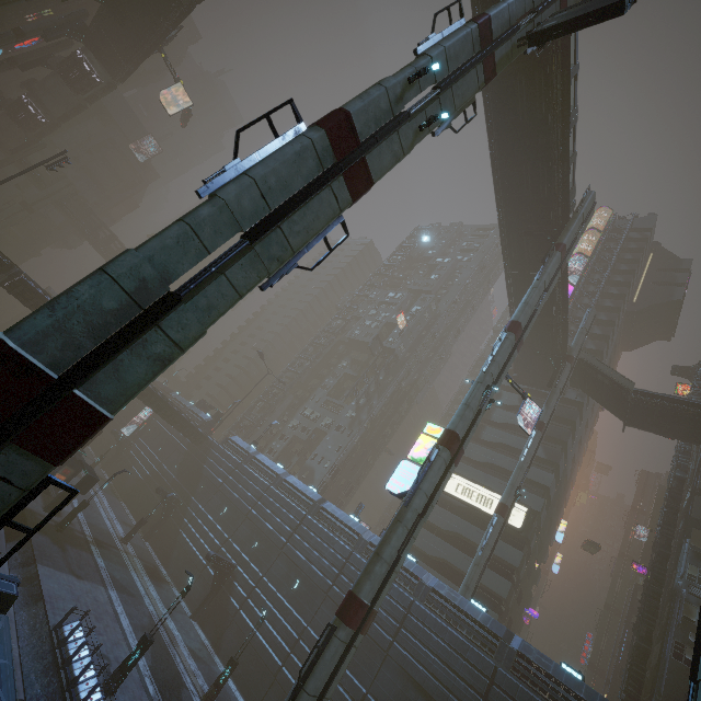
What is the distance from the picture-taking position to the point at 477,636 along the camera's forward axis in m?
22.7

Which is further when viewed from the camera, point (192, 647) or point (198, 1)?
point (198, 1)

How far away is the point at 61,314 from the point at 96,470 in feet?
176

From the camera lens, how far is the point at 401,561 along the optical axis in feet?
55.6

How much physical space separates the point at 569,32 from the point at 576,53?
51.6ft

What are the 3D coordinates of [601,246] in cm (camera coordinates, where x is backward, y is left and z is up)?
(-6050, -4339, 1787)

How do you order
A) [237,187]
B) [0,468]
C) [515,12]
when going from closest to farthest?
[0,468]
[237,187]
[515,12]

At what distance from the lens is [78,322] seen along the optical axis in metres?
5.98

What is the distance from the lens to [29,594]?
19.4 metres

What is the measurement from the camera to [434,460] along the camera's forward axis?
18.0m

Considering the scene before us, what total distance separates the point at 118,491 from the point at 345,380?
3860 centimetres

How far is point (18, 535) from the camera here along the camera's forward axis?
2333 centimetres

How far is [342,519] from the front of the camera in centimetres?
3191

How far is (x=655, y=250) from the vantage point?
6084 centimetres

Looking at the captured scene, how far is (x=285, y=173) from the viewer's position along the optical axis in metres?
8.27

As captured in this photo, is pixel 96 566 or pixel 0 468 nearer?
pixel 0 468

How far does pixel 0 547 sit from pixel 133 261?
25804 mm

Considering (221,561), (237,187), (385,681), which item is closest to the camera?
(237,187)

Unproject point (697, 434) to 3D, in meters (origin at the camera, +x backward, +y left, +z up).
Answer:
(-32.59, -32.24, -7.79)

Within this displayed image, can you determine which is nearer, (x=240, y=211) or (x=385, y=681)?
(x=240, y=211)

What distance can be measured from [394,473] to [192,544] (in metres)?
27.8

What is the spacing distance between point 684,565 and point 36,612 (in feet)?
148

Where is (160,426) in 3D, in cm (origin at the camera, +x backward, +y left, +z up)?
(-5225, 2833, -1135)
